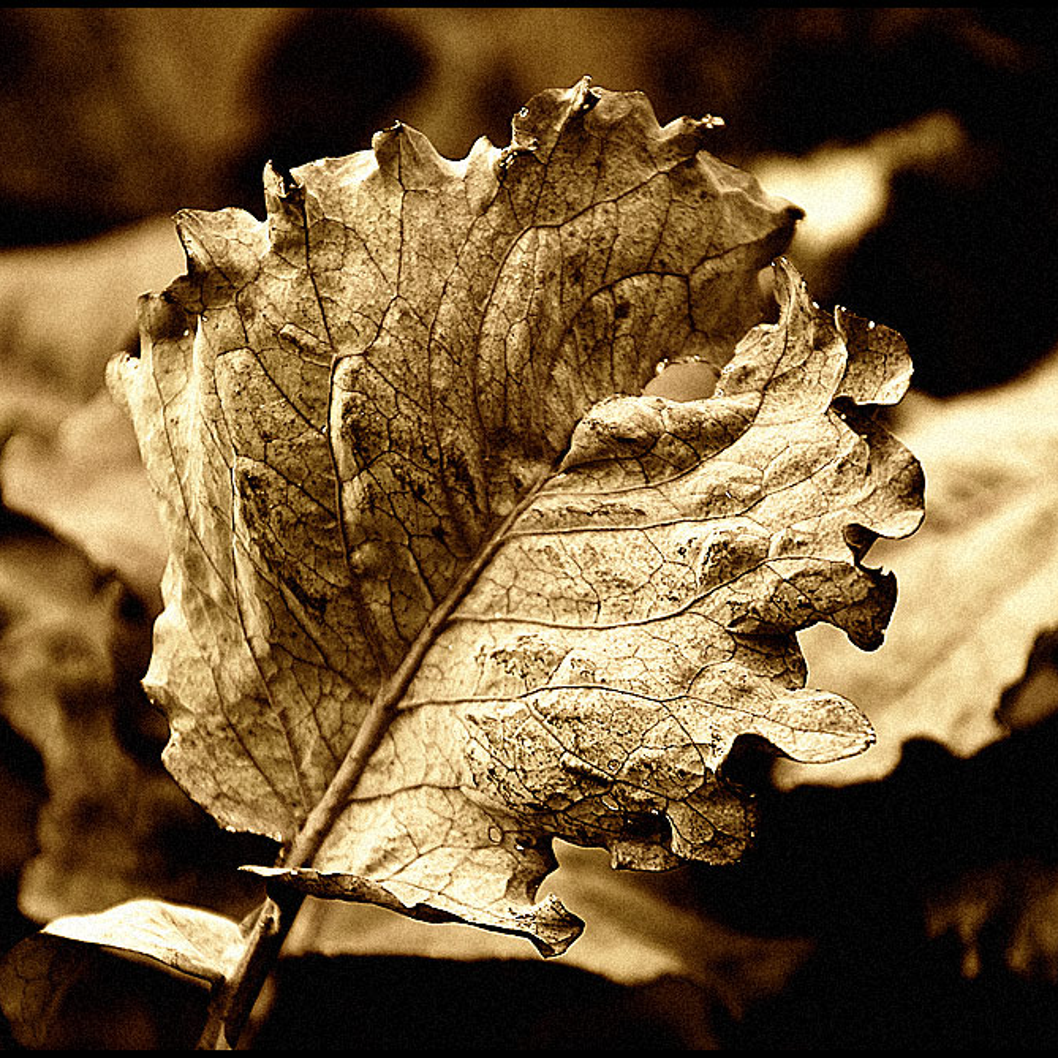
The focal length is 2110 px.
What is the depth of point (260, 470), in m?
0.245
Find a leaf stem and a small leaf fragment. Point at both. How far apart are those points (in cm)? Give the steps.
Leaf stem: at (337, 801), depth ~ 25.2 cm
Small leaf fragment: at (117, 933), depth ~ 24.3 cm
Difference in the image plane ~ 2.9 cm
Depth difference = 25.2 - 24.3 = 0.9 cm
Distance = sqrt(difference in the image plane**2 + depth difference**2) = sqrt(2.9**2 + 0.9**2) = 3.0 cm
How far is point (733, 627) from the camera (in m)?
0.236
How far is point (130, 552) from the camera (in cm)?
33.7
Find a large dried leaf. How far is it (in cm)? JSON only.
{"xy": [505, 506], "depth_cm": 25.1}
